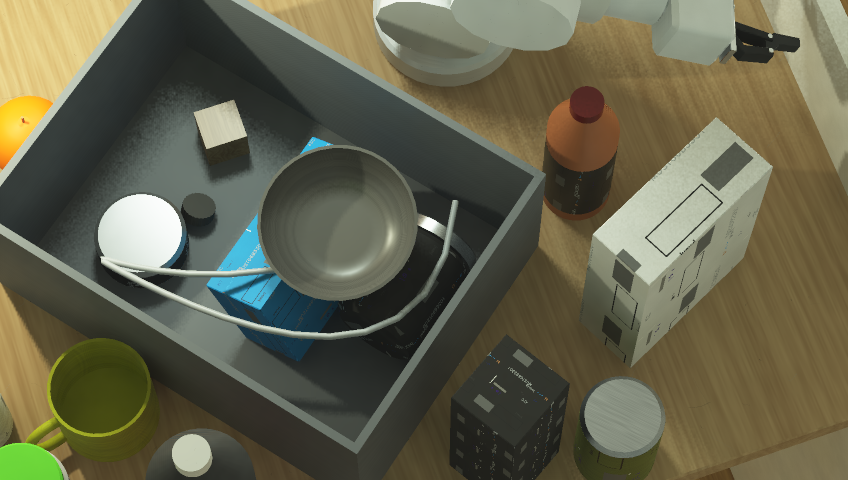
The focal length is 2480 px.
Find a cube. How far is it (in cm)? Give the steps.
Location: (222, 132)
Edge pixels: (213, 106), (230, 158)
Size in the image = √((230 - 213)² + (158 - 106)²) = 55 px
True size ≈ 5.2 cm
Depth = focal length × true size / size in the image = 2480 × 5.2 / 55 = 234.5 cm
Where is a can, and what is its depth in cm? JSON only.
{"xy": [142, 236], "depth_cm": 227.8}
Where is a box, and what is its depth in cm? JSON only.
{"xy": [672, 241], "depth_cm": 208.3}
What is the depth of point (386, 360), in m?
2.270
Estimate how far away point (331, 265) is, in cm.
218.4
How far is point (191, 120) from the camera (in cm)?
235.9
